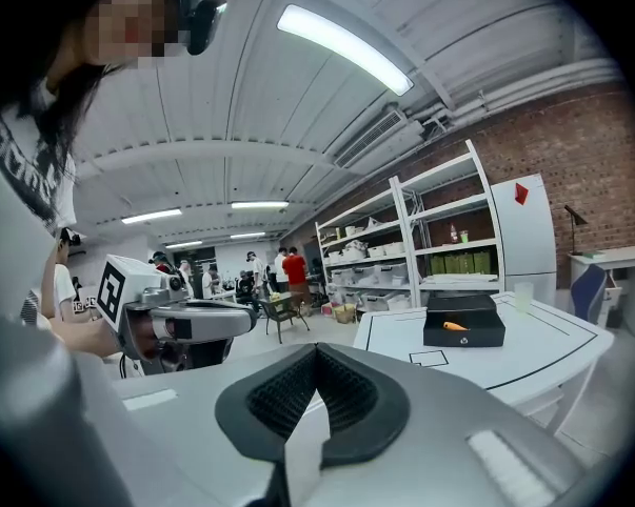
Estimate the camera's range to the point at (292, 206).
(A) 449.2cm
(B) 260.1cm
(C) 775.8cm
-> (A) 449.2cm
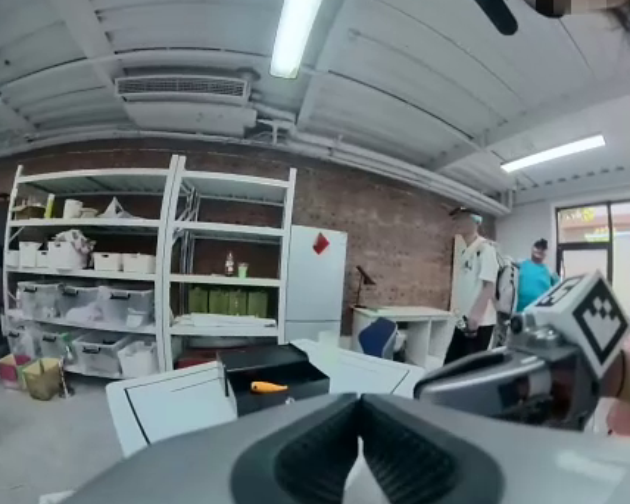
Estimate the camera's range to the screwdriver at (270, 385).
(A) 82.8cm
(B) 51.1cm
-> (B) 51.1cm
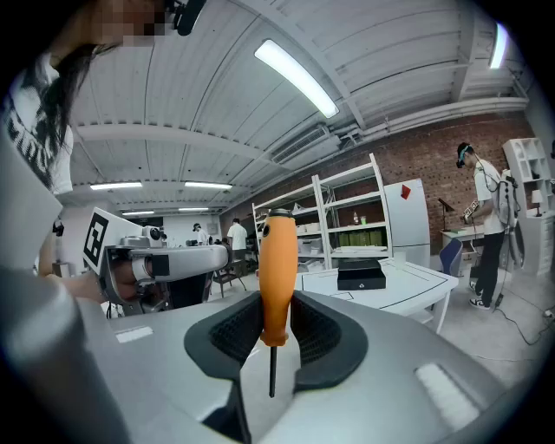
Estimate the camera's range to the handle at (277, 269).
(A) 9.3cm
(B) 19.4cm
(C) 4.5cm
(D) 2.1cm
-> (A) 9.3cm
